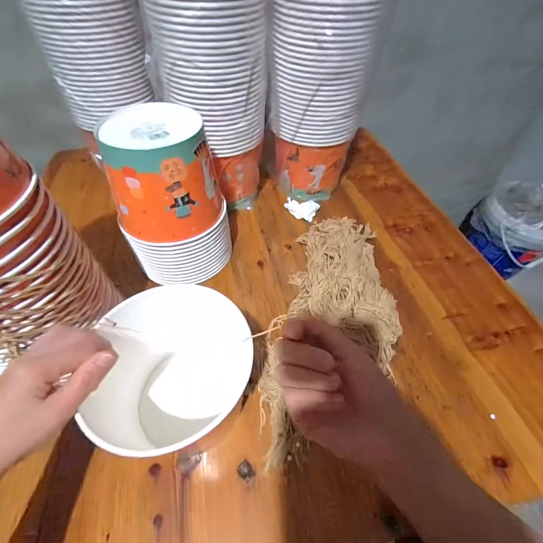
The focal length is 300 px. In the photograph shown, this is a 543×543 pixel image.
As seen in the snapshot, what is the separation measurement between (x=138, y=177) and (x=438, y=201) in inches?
60.06

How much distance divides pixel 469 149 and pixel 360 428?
1406mm

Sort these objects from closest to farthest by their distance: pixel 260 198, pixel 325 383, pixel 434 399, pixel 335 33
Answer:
pixel 325 383, pixel 434 399, pixel 335 33, pixel 260 198

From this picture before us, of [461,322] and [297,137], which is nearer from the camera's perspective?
[461,322]

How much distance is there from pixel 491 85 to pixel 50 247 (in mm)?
1549

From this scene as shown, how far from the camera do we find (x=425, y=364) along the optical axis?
42.0cm

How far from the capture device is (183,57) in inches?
16.10

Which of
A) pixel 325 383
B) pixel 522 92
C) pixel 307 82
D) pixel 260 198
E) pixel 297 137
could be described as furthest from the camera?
pixel 522 92

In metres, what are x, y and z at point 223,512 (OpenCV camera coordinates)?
(-0.052, 0.257, 0.318)

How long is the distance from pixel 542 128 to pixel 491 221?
1.162 feet

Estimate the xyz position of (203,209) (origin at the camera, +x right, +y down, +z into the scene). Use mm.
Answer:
(-96, -88, 423)

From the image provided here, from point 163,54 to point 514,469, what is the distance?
0.68 metres

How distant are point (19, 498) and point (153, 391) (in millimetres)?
168

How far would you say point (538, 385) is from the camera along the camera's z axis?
1.306 feet

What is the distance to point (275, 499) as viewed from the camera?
1.065 ft

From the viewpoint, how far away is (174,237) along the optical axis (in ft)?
1.39

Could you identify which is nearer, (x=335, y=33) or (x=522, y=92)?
(x=335, y=33)

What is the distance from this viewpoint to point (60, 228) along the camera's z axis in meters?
0.31

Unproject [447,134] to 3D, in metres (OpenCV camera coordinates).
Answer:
(0.806, -0.631, 1.368)

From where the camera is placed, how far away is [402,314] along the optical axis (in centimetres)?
47.0

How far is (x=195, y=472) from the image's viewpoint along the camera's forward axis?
0.34 meters

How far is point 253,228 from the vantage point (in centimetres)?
59.4

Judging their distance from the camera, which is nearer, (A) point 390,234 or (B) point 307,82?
(B) point 307,82
